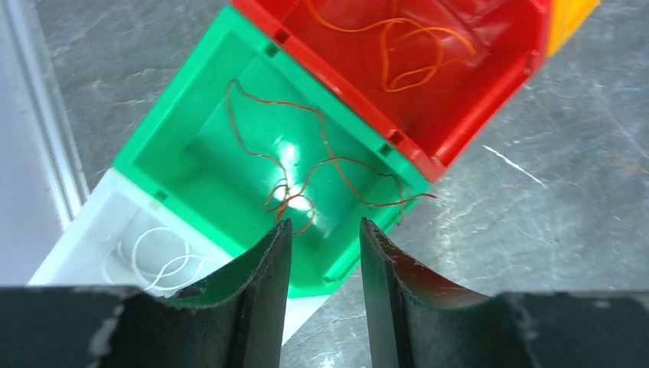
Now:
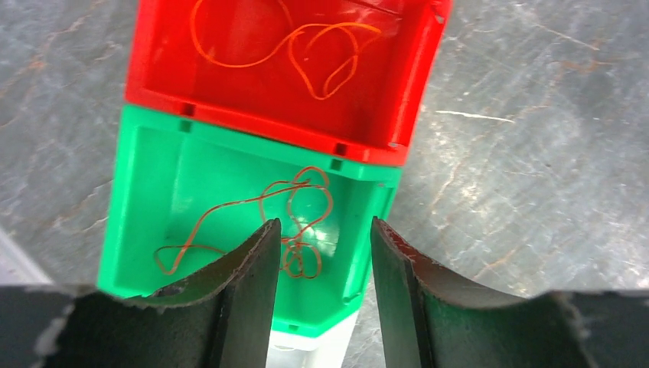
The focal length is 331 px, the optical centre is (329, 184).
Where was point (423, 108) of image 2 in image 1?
[473, 137]
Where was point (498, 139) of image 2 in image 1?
[525, 196]
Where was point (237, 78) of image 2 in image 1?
[323, 31]
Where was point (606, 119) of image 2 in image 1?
[626, 222]
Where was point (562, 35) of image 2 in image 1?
[623, 130]
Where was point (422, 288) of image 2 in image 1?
on the gripper
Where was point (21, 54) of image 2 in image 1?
out of view
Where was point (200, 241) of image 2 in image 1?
[216, 166]
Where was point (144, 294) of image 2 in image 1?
[157, 181]
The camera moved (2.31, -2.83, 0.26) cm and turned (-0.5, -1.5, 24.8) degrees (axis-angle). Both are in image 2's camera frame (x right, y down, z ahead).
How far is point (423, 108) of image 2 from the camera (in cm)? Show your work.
Same point in image 1: (473, 137)
Lens distortion: small
With the camera's turn undone = (473, 137) rotated by (0.5, 1.5, -24.8) degrees = (449, 75)
Shift in y = 75 - 108 = -33 px
Pixels from centre = 75 - 184 = -109 px
Depth = (focal length * move down - pixels from centre * move ahead) / shift = (331 * (-2.83) - (-109) * 0.26) / (-33) = (-936.73 - (-28.34)) / (-33) = -908.39 / (-33) = 27.5 cm
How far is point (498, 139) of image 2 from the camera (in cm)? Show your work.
Same point in image 1: (525, 196)
Lens distortion: small
With the camera's turn undone = (525, 196) rotated by (0.5, 1.5, -24.8) degrees = (523, 107)
Shift in y = 107 - 139 = -32 px
Pixels from centre = 107 - 184 = -77 px
Depth = (focal length * move down - pixels from centre * move ahead) / shift = (331 * (-2.83) - (-77) * 0.26) / (-32) = (-936.73 - (-20.02)) / (-32) = -916.71 / (-32) = 28.6 cm
